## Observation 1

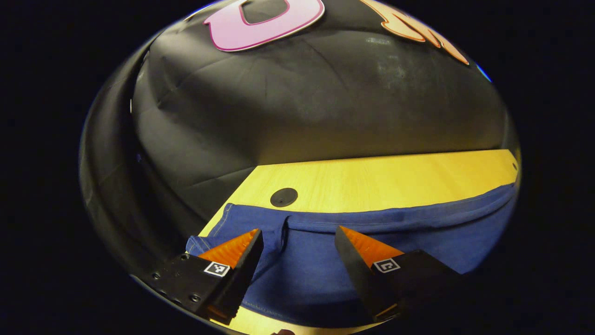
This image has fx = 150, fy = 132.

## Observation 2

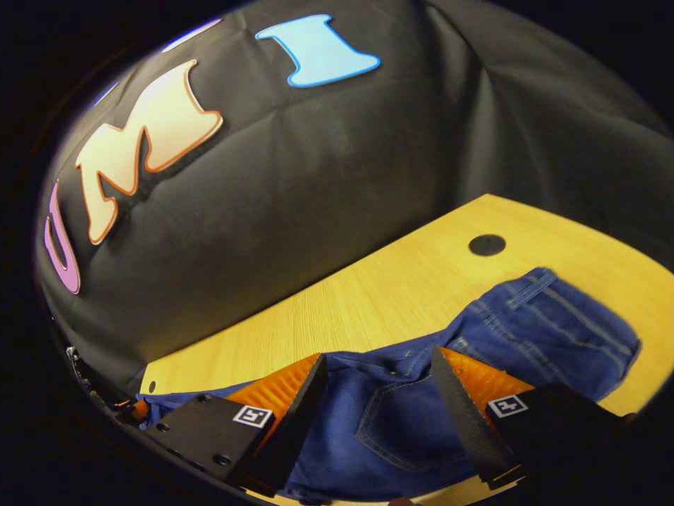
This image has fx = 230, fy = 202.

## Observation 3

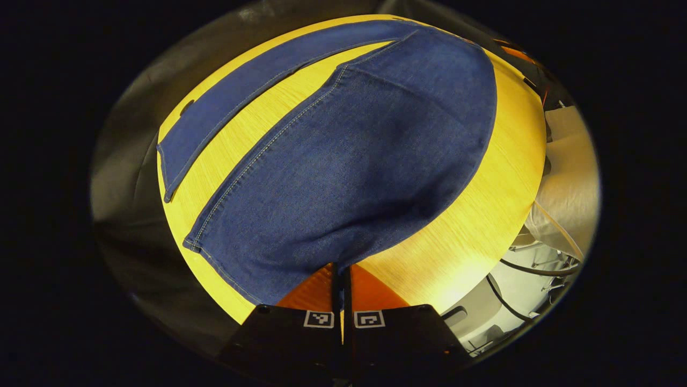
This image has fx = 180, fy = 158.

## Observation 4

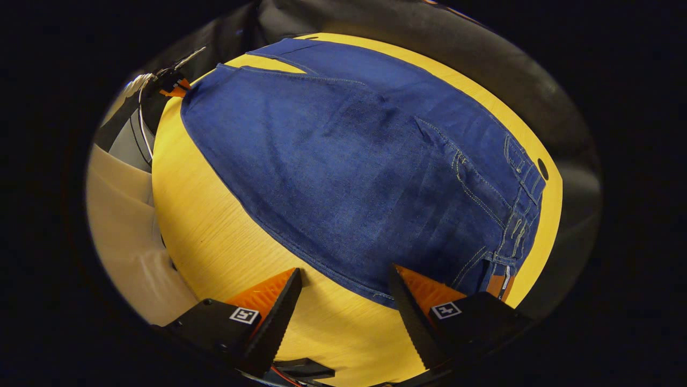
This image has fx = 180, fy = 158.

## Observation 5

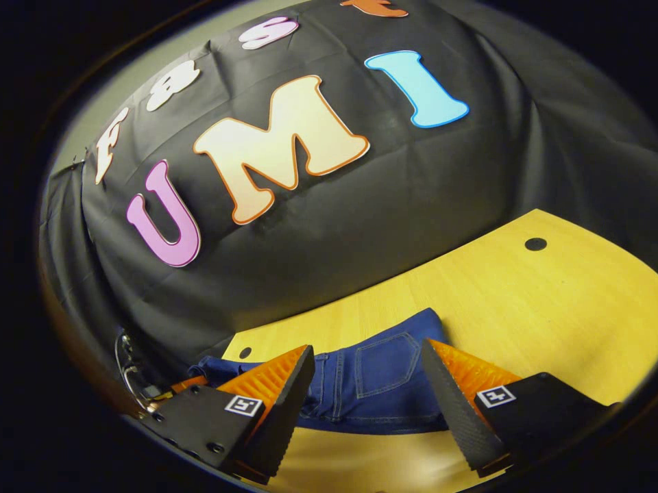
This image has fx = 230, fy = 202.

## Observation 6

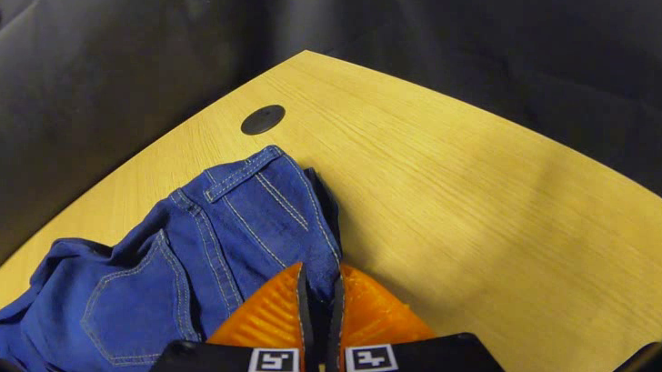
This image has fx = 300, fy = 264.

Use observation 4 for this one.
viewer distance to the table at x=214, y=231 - 15.2cm
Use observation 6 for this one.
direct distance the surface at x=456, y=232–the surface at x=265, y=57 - 44.7cm
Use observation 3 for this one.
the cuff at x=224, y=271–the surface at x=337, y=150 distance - 19.8cm
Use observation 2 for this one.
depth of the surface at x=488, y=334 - 16.0cm
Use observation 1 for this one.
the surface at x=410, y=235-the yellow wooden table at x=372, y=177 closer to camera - the surface at x=410, y=235
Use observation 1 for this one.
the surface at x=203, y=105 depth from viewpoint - 30.1cm
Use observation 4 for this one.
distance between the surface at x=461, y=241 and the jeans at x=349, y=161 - 14.6cm
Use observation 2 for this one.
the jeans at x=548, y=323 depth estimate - 12.2cm
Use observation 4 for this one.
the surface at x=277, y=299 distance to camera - 8.5cm
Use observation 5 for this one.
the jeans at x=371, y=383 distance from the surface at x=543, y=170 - 79.5cm
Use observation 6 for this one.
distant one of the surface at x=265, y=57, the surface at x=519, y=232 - the surface at x=265, y=57
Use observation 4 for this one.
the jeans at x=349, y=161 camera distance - 16.2cm
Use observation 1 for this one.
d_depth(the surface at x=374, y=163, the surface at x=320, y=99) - 4.4cm
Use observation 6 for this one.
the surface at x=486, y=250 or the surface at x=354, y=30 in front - the surface at x=486, y=250
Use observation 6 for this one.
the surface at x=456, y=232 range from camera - 15.9cm
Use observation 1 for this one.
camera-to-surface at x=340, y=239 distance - 12.8cm
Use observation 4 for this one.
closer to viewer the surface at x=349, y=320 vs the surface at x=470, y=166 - the surface at x=349, y=320
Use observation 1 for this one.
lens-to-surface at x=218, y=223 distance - 22.0cm
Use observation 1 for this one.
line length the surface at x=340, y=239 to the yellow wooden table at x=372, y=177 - 18.6cm
